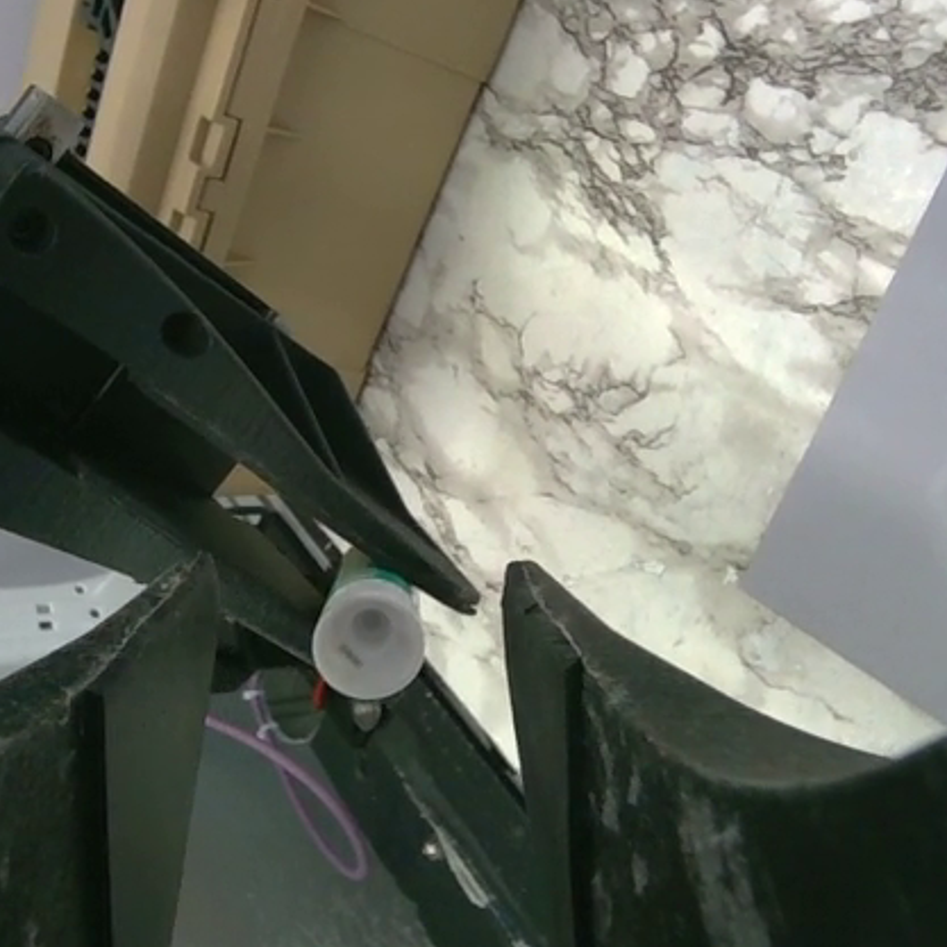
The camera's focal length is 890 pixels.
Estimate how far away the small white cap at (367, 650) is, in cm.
16.2
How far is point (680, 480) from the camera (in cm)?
43.8
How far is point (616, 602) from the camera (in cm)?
46.4
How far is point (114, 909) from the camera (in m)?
0.093
